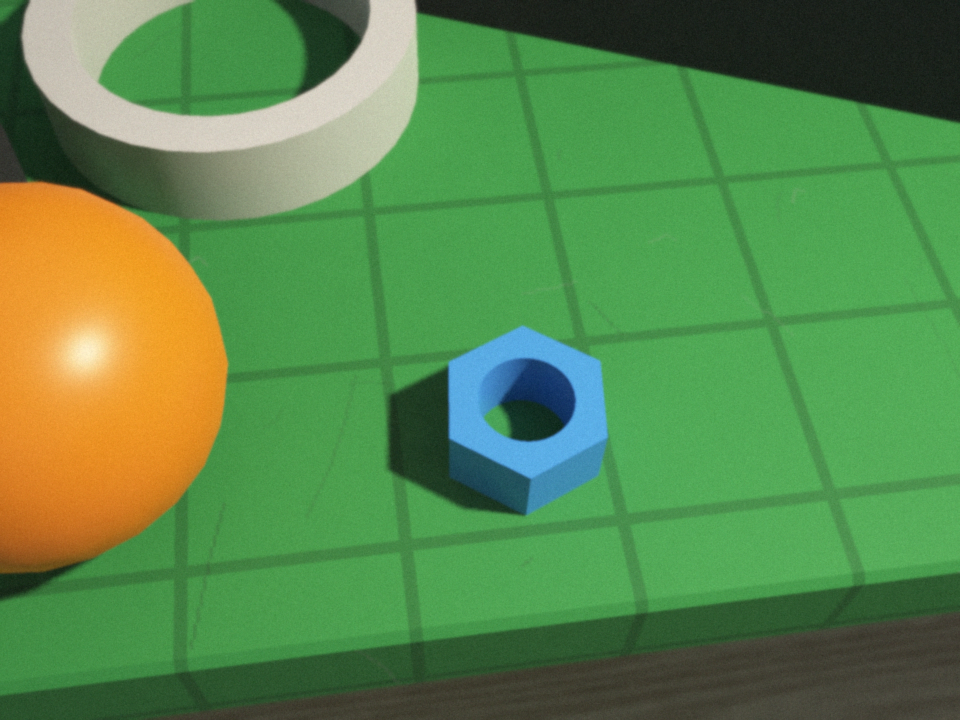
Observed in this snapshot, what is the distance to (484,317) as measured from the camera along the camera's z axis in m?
0.26

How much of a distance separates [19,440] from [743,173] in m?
0.19

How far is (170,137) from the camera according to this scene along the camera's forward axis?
0.26 m

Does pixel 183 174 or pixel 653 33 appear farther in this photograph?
pixel 653 33

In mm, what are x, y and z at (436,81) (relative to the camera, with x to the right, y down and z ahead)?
(-12, -77, 304)

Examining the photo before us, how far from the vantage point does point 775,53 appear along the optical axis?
29.7 cm

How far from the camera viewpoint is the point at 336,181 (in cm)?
27.8

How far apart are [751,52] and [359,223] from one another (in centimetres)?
11.8

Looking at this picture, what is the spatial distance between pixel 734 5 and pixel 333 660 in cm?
19.3

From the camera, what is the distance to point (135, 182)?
267 millimetres

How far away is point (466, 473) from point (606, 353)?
4.8 cm

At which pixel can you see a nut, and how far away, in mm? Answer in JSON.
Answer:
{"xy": [534, 380], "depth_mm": 240}

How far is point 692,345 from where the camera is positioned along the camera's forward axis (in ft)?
0.84

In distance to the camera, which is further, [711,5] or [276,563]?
[711,5]

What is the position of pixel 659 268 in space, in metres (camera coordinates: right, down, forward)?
(0.044, -0.022, 0.269)

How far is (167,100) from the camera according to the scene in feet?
0.97

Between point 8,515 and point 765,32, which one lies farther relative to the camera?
point 765,32

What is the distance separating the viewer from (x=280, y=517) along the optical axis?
0.23 meters
